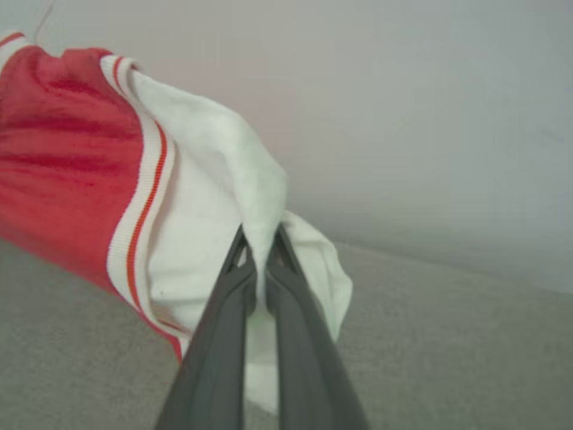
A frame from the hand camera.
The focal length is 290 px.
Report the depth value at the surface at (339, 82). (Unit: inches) 11.5 in
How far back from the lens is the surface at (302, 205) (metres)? 0.410 m
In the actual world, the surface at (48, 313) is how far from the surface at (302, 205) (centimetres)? 30.5 cm
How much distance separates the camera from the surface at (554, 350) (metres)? 0.250 m
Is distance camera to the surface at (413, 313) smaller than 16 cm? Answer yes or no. no
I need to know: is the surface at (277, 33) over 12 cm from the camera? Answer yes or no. yes
